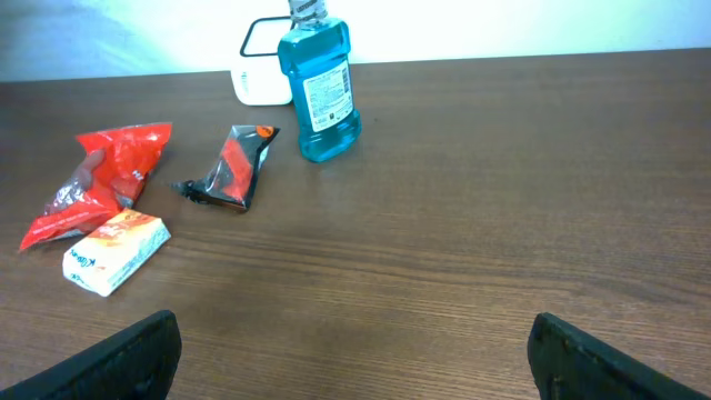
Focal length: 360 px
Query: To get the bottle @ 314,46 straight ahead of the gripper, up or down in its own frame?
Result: Up
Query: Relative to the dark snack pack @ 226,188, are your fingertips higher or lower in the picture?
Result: Lower
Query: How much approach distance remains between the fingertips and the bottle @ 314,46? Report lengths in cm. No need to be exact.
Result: 29 centimetres
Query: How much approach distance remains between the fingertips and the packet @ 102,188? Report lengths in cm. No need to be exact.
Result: 26 centimetres
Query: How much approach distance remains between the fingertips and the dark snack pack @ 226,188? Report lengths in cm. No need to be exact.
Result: 25 centimetres
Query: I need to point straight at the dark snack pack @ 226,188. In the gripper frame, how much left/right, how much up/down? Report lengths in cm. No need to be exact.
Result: Left: 13 centimetres, down: 7 centimetres
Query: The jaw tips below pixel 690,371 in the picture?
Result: No
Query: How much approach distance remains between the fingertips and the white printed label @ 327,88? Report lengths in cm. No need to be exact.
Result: 30 centimetres
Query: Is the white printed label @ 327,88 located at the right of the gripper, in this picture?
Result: No
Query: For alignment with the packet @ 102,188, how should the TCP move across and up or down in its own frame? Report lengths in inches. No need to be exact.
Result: Left: 10 inches, down: 3 inches
